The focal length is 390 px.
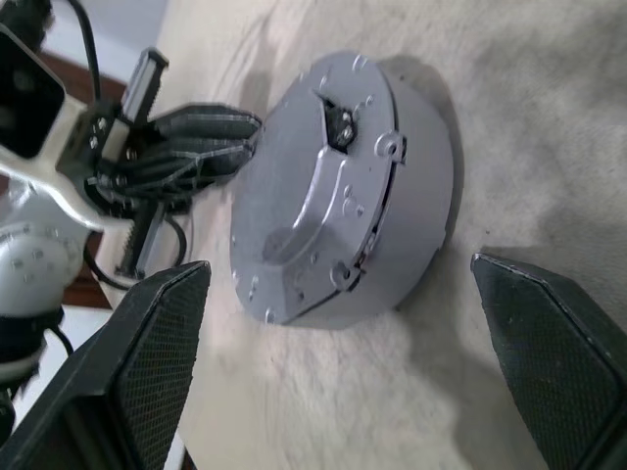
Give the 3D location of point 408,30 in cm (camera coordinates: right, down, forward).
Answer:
(3.9, -8.1, 15.2)

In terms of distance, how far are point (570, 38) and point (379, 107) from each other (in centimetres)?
5.1

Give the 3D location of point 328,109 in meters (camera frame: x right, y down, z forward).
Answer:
(0.006, -0.037, 0.114)

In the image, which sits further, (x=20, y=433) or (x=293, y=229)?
(x=293, y=229)

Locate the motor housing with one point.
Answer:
[423,186]

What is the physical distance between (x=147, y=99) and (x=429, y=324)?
17.8 cm

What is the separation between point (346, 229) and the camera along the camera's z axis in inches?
3.87

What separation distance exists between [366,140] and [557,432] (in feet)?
0.242

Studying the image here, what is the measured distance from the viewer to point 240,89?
0.934ft

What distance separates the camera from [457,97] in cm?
12.4

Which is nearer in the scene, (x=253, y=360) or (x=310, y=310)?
(x=310, y=310)

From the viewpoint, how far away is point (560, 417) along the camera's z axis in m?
0.068

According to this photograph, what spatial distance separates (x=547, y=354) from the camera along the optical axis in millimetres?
71

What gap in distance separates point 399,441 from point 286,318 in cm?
5.1

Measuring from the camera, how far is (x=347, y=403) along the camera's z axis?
0.448 feet

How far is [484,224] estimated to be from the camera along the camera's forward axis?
0.107 meters

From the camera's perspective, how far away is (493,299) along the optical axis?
8.8 centimetres

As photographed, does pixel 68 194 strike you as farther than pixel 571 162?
Yes
